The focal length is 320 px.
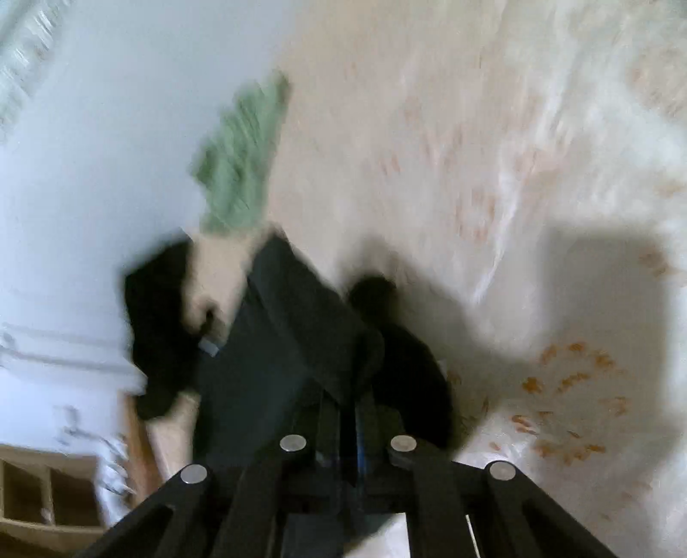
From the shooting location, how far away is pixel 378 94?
259 mm

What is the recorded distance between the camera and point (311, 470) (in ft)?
0.200

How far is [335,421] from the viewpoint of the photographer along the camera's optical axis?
75mm

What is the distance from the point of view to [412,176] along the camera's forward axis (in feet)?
0.718

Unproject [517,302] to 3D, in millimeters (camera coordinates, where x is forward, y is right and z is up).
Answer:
(163, 94, -3)

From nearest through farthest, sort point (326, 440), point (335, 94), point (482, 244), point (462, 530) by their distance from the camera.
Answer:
point (462, 530)
point (326, 440)
point (482, 244)
point (335, 94)

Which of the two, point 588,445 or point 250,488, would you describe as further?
point 588,445

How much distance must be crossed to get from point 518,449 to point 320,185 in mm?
248

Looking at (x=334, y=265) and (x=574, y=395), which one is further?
(x=334, y=265)

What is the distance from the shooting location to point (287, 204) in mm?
282

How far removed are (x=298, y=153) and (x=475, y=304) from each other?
0.745ft

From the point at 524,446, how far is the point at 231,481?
0.500 ft

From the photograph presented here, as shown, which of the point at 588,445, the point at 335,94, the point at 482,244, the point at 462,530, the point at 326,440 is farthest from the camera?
the point at 335,94

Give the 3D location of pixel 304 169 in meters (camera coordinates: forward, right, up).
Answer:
(0.282, -0.043, 0.121)

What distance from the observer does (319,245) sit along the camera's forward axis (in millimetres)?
248

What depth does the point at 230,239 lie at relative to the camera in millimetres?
323

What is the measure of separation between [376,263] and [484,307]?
0.262 ft

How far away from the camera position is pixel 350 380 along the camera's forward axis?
0.300 ft

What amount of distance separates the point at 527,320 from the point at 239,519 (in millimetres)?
166

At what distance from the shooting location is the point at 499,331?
165 millimetres

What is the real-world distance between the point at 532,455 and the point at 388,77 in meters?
0.331

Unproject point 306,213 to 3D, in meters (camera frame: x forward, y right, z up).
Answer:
(0.265, -0.037, 0.072)

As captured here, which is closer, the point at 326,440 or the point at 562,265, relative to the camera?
the point at 326,440
